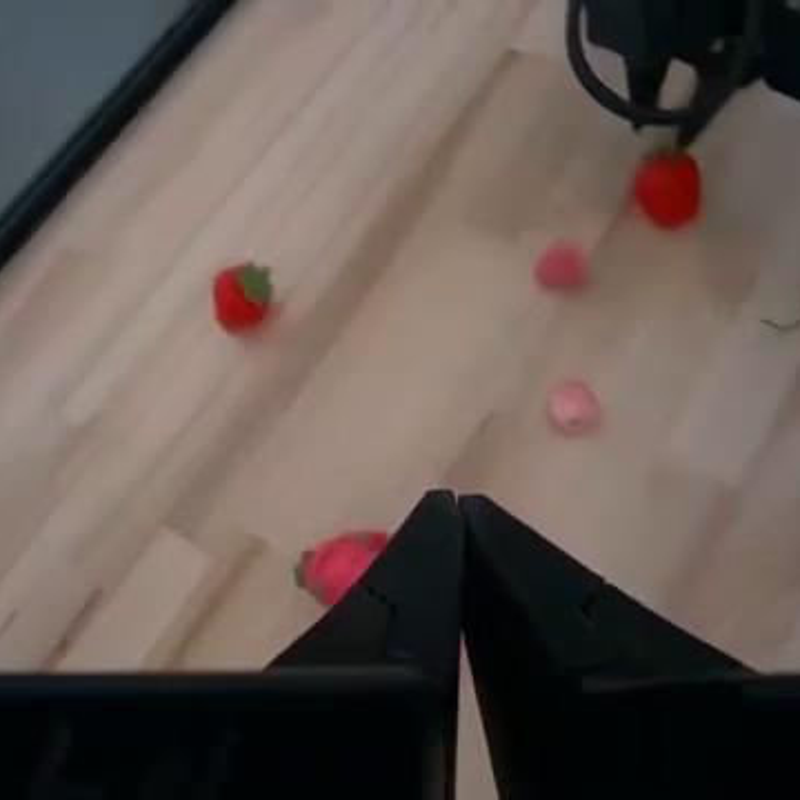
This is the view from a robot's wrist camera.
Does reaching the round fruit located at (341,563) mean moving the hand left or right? Left.
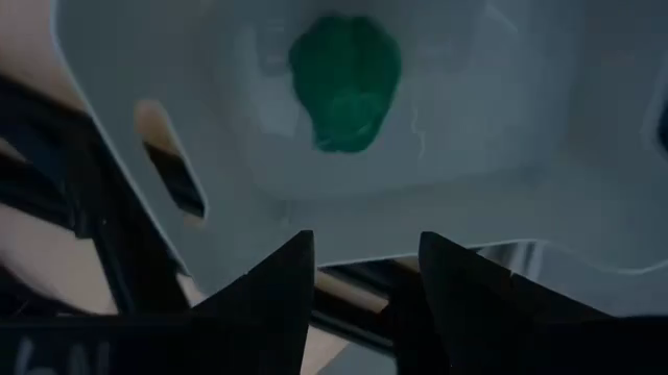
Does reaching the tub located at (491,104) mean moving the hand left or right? Right.
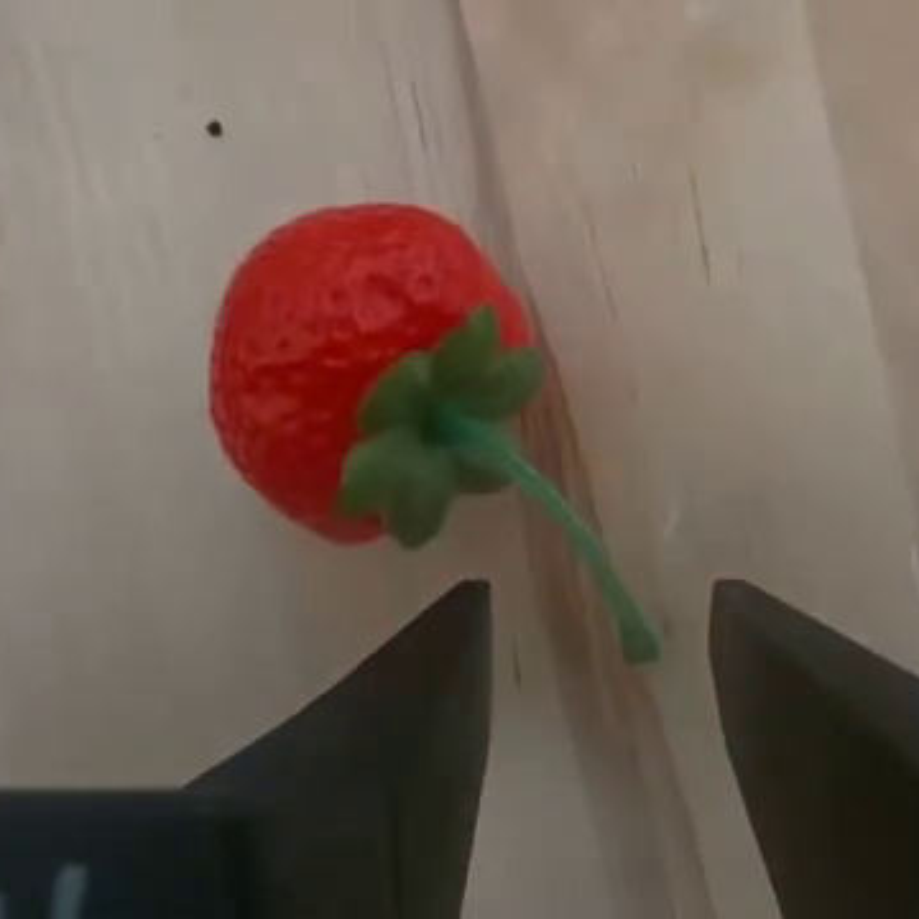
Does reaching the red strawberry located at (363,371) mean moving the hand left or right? Left.
